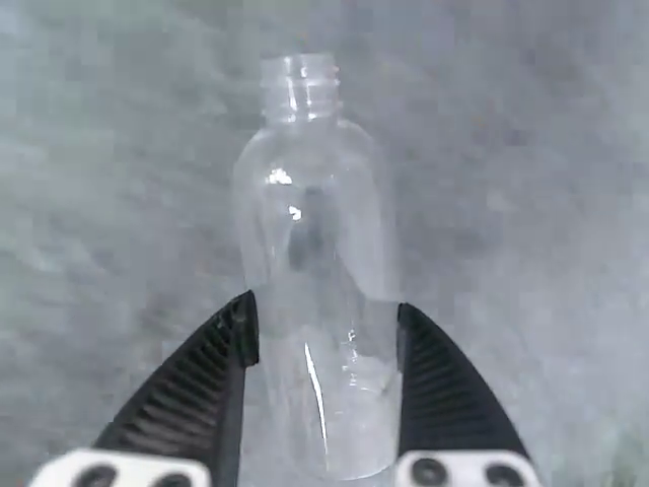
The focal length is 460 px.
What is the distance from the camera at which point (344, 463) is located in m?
0.154

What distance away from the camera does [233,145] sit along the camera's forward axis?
135 mm

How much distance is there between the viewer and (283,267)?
0.138 m

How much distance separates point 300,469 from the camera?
159mm

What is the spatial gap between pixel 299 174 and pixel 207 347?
0.054 meters

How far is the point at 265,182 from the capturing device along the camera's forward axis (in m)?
0.132

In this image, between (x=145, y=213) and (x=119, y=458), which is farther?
(x=145, y=213)

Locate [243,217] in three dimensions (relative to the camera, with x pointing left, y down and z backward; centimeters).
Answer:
(2.7, -0.8, -13.7)

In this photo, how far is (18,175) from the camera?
0.133m

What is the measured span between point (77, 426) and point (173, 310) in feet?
0.180

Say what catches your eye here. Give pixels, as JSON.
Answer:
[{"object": "table cover", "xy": [528, 151]}, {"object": "bottle", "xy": [309, 223]}]

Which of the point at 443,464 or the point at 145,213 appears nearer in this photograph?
the point at 443,464

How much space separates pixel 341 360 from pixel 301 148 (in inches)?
2.67

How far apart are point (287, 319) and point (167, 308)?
0.041 m

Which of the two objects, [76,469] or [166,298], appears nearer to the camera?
[76,469]

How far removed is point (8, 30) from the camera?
11.9 centimetres

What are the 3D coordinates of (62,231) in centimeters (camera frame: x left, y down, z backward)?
(8.2, -0.4, -13.9)

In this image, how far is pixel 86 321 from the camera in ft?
0.491
